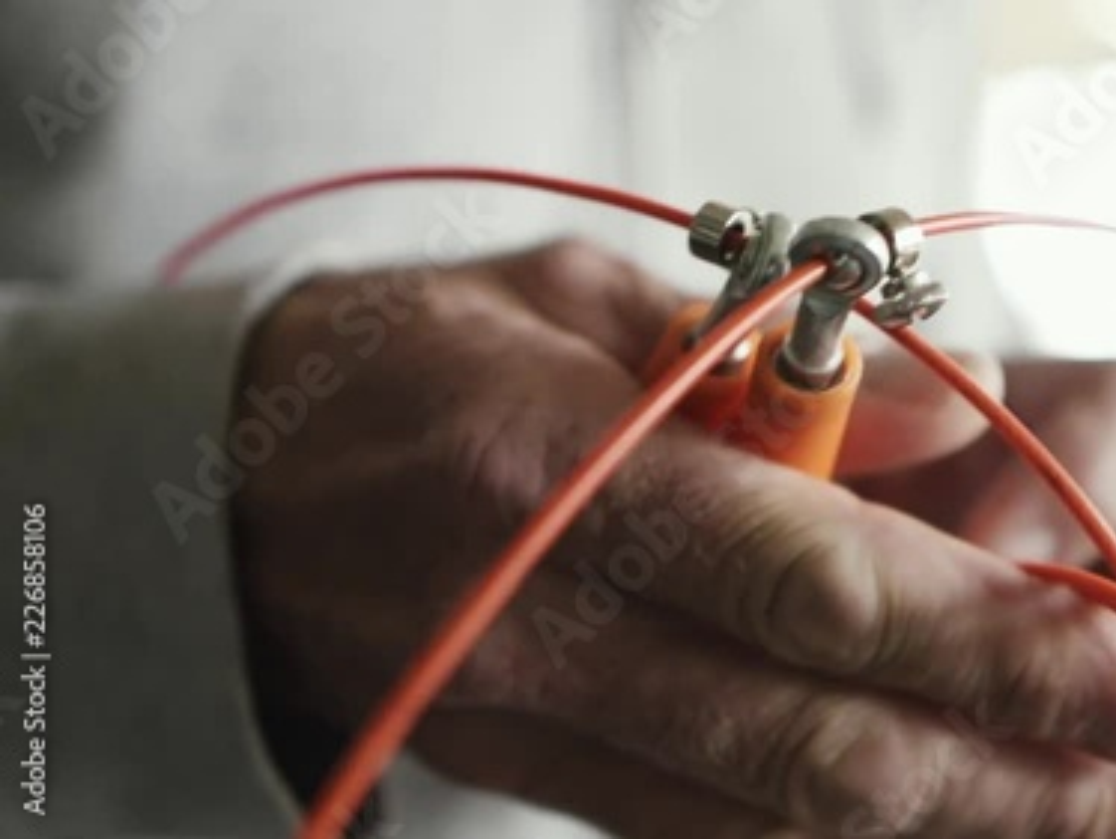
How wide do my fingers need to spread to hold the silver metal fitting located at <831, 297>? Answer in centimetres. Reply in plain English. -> The real-world width of the silver metal fitting located at <831, 297> is close to 1.0 cm.
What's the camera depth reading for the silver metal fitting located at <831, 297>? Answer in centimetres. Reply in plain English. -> The picture puts the silver metal fitting located at <831, 297> at a depth of 32.1 cm.
